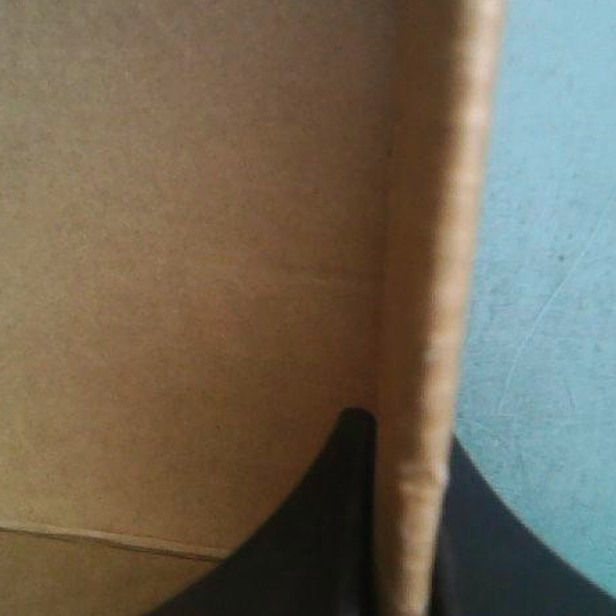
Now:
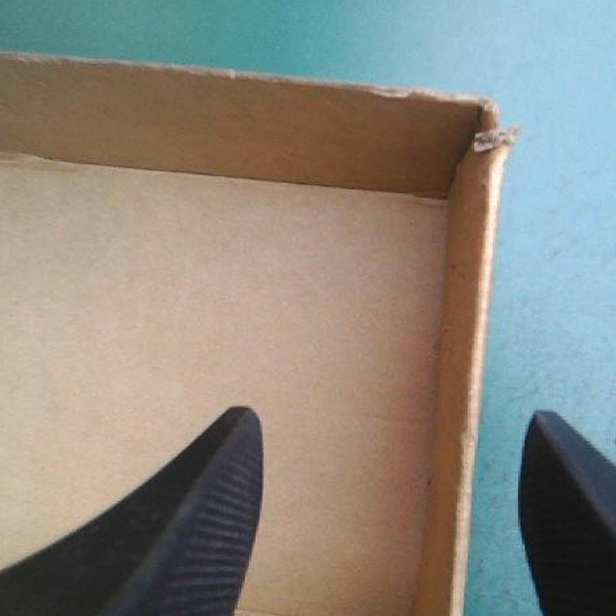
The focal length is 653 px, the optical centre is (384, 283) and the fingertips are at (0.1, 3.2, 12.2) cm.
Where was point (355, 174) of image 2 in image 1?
out of view
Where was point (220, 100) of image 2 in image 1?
out of view
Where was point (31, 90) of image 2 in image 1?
out of view
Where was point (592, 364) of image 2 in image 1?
[535, 183]
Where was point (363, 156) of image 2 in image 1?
out of view
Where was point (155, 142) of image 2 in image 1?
out of view
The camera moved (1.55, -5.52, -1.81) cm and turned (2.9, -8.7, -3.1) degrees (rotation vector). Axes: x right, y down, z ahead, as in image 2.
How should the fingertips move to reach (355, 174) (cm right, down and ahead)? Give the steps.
In image 1: out of view, so can't triangulate
Depth by eye ≈ 25.7 cm
Right of the camera = (x − centre x) × depth ÷ focal length = (355 − 384) × 25.7 ÷ 653 = -1.1 cm
Down from the camera = (y − centre y) × depth ÷ focal length = (174 − 283) × 25.7 ÷ 653 = -4.3 cm
Offset = (right, down, depth) − fingertips = (-1.1, -4.3, 25.7) − (0.1, 3.2, 12.2) = (-1.2, -7.5, 13.5) cm
Between the fingers? no
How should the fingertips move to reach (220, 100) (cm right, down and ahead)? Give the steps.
In image 1: out of view, so can't triangulate
Depth by eye ≈ 19.9 cm
Right of the camera = (x − centre x) × depth ÷ focal length = (220 − 384) × 19.9 ÷ 653 = -5.0 cm
Down from the camera = (y − centre y) × depth ÷ focal length = (100 − 283) × 19.9 ÷ 653 = -5.6 cm
Offset = (right, down, depth) − fingertips = (-5.0, -5.6, 19.9) − (0.1, 3.2, 12.2) = (-5.1, -8.8, 7.7) cm
Between the fingers? no
